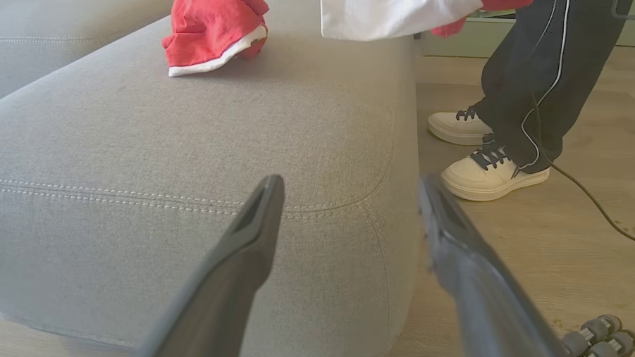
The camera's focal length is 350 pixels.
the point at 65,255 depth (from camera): 14 inches
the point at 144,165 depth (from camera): 13 inches
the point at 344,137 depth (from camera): 14 inches
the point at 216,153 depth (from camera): 13 inches
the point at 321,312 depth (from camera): 13 inches
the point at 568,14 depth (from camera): 20 inches
